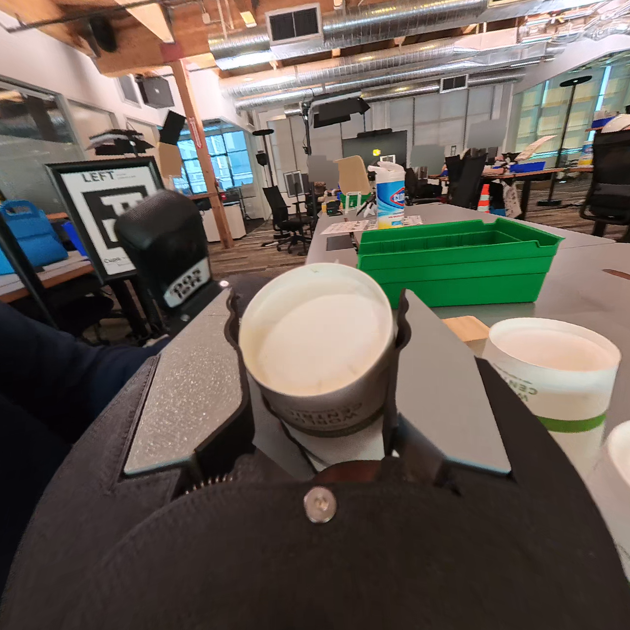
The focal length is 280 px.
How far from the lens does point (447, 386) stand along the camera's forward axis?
78 millimetres

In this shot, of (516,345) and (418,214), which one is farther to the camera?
(418,214)

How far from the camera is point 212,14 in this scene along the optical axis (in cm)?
368.6

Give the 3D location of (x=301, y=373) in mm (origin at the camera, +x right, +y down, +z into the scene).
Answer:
(-5, 21, 98)

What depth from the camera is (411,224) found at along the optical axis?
115.8 cm

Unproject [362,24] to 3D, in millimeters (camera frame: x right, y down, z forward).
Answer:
(598, -3645, 3442)

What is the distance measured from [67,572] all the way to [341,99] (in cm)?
183.0

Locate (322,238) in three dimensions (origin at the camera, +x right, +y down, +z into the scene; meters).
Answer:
(0.034, -0.324, 1.163)

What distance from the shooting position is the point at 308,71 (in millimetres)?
4921

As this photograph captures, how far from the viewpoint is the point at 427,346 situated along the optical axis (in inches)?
3.67

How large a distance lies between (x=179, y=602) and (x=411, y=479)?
53 mm

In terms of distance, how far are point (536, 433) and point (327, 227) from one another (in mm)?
1466

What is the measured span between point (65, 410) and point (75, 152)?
505.7 centimetres

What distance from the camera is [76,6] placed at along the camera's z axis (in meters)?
3.431

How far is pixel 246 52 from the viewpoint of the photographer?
3.688 meters

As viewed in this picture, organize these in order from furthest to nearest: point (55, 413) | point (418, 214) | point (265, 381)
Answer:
point (418, 214) > point (55, 413) > point (265, 381)

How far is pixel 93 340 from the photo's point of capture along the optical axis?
2.245 metres

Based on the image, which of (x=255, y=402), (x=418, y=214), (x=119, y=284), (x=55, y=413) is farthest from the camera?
(x=119, y=284)

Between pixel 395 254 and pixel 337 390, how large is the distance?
368mm

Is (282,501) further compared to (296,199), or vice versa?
(296,199)

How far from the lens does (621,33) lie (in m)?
4.253

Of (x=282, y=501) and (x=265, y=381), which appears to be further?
(x=265, y=381)

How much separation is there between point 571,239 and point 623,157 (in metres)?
2.251
